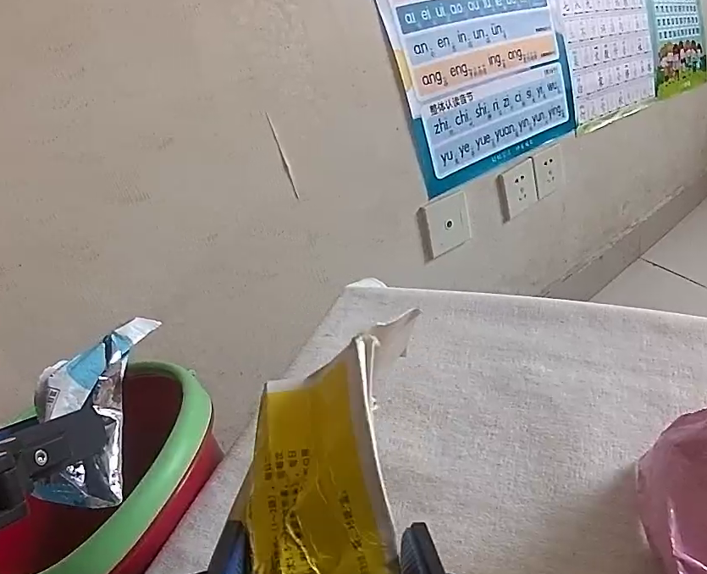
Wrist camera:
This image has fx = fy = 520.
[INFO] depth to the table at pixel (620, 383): 31.5 cm
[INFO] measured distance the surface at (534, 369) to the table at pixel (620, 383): 6.2 cm
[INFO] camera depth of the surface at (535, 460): 28.2 cm
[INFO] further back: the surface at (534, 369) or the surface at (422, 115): the surface at (422, 115)
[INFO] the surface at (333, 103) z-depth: 62.7 cm
